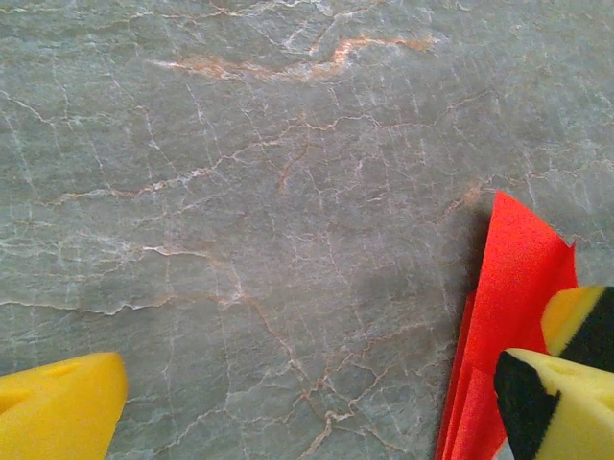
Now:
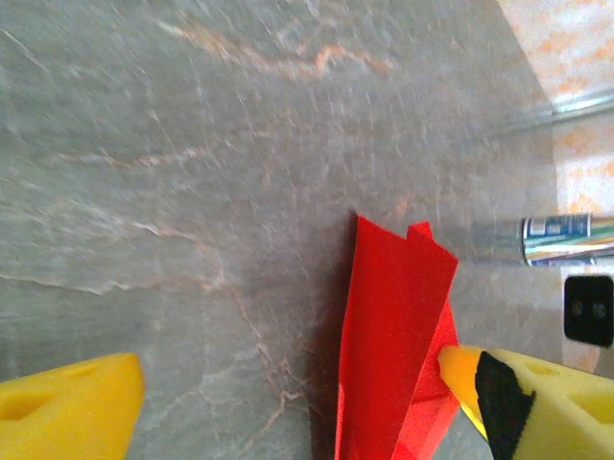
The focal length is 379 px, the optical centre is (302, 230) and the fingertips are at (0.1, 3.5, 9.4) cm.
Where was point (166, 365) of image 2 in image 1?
[184, 383]
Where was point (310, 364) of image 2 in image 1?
[361, 381]
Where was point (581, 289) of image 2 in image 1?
out of view
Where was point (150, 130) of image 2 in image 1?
[151, 159]
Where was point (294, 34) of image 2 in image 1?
[303, 38]
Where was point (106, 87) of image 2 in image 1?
[106, 128]
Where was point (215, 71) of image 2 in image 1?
[215, 92]
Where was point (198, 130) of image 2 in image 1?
[201, 151]
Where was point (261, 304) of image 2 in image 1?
[290, 316]
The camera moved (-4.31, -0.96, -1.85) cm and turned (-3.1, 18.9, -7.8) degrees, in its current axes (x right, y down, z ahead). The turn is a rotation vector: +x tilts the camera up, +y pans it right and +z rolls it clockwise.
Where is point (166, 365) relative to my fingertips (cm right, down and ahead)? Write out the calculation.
Match in image 1: (184, 383)
Lens distortion: small
Without the rotation = (184, 383) rotated by (3.1, -18.9, 7.8) degrees = (6, 356)
Disparity in x = 6 − 166 = -160 px
Pixels from centre = 6 − 302 = -296 px
Depth = (focal length × move right − pixels from centre × move ahead) ÷ disparity = (379 × (-4.31) − (-296) × (-1.85)) ÷ (-160) = (-1633.49 − 547.6) ÷ (-160) = -2181.09 ÷ (-160) = 13.6 cm
Right of the camera = (x − centre x) × depth ÷ focal length = (166 − 302) × 13.6 ÷ 379 = -4.9 cm
Down from the camera = (y − centre y) × depth ÷ focal length = (365 − 230) × 13.6 ÷ 379 = 4.8 cm
Offset = (right, down, depth) − fingertips = (-4.9, 4.8, 13.6) − (0.1, 3.5, 9.4) = (-5.0, 1.3, 4.2) cm
Between the fingers? no
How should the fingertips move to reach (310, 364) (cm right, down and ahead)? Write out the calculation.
Match in image 1: (361, 381)
Lens distortion: small
Without the rotation = (361, 381) rotated by (3.1, -18.9, 7.8) degrees = (216, 357)
Disparity in x = 216 − 310 = -94 px
Pixels from centre = 216 − 302 = -86 px
Depth = (focal length × move right − pixels from centre × move ahead) ÷ disparity = (379 × (-4.31) − (-86) × (-1.85)) ÷ (-94) = (-1633.49 − 159.1) ÷ (-94) = -1792.59 ÷ (-94) = 19.1 cm
Right of the camera = (x − centre x) × depth ÷ focal length = (310 − 302) × 19.1 ÷ 379 = 0.4 cm
Down from the camera = (y − centre y) × depth ÷ focal length = (364 − 230) × 19.1 ÷ 379 = 6.8 cm
Offset = (right, down, depth) − fingertips = (0.4, 6.8, 19.1) − (0.1, 3.5, 9.4) = (0.3, 3.3, 9.7) cm
Between the fingers? no
